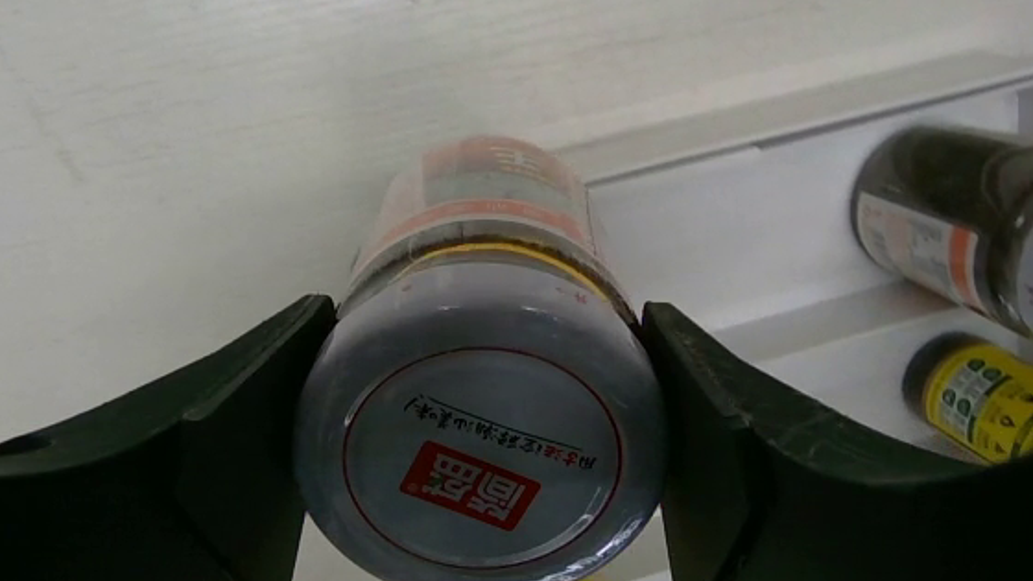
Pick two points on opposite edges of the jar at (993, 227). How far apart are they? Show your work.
True span ≈ 5.9 cm
Edge pixels: (980, 312), (1008, 135)
Span in pixels = √((1008 − 980)² + (312 − 135)²) = 179 px
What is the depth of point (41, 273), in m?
0.257
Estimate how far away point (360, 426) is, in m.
0.110
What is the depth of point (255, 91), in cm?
25.1
